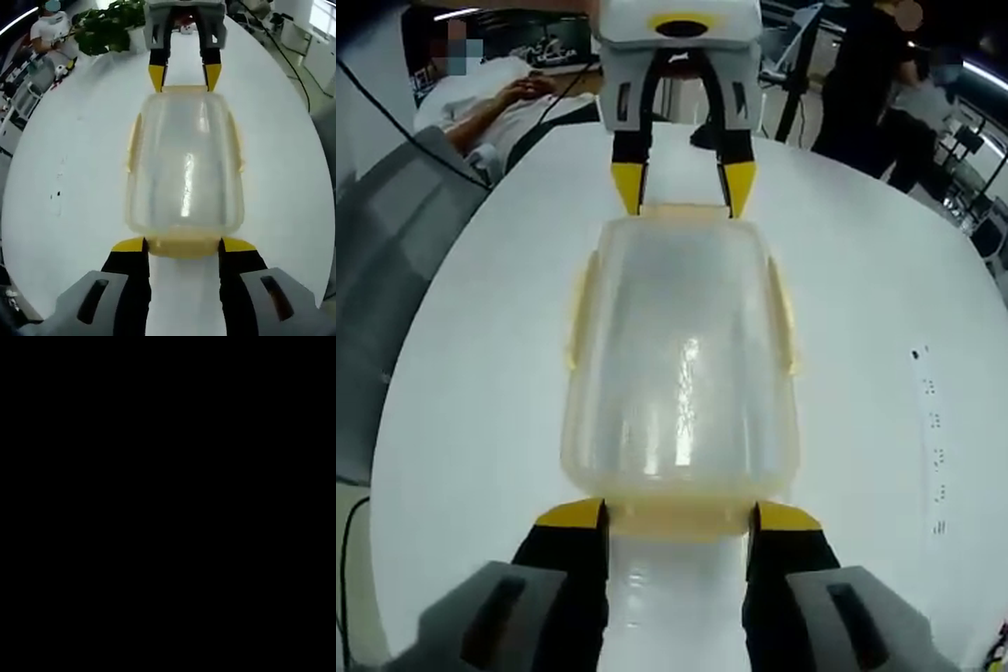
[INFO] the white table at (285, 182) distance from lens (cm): 19.0
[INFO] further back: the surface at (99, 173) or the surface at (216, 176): surface at (99, 173)
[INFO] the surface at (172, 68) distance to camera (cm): 35.2
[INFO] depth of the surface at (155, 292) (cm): 17.0
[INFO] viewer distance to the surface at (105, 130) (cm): 30.6
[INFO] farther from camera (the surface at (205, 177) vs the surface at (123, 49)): surface at (123, 49)
